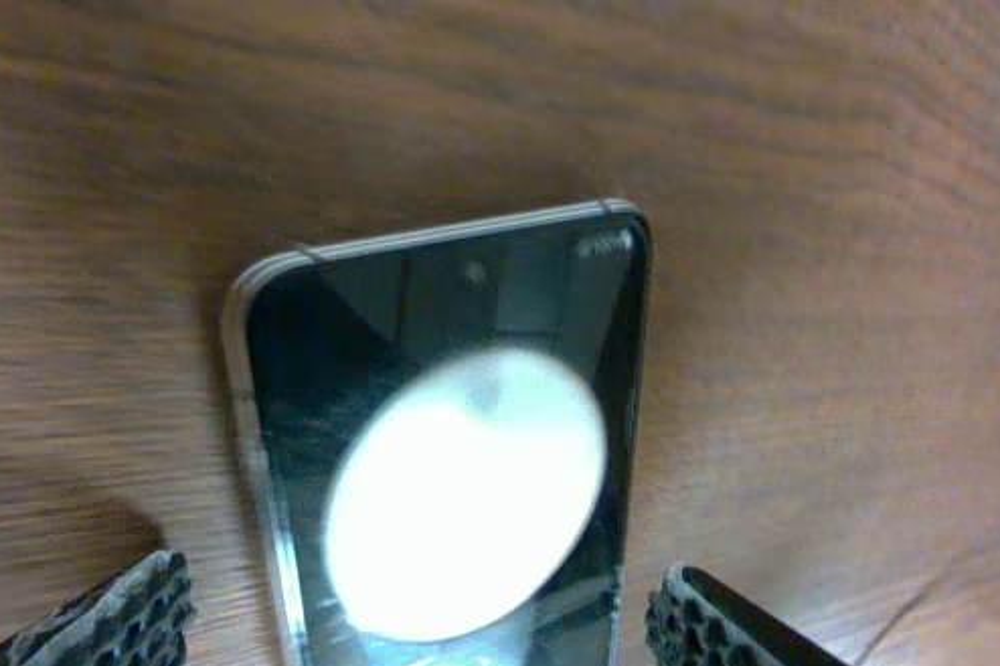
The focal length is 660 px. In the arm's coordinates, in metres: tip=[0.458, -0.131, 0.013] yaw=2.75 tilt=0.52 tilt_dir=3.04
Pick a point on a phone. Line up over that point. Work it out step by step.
Phone: at (444, 549)
Going straight down, the gripper lands at: (383, 544)
Offset right in the image ~ 0.012 m
Offset up in the image ~ -0.005 m
Image right, in the arm's axes = (cos(yaw), sin(yaw)) = (cos(2.75), sin(2.75)) = (-0.924, 0.382)
Image up, in the arm's axes = (-sin(yaw), cos(yaw)) = (-0.382, -0.924)
Move = offset right * image right + offset up * image up = 0.012 * (-0.924, 0.382) + (-0.005) * (-0.382, -0.924) = (-0.009, 0.009) m
New position = tip + move = (0.458, -0.131) + (-0.009, 0.009) = (0.449, -0.122) m
Distance to move = sqrt((-0.009)**2 + 0.009**2) = 0.013 m
Lined up before moving (within 0.02 m)? 0.013 < 0.02, so yes
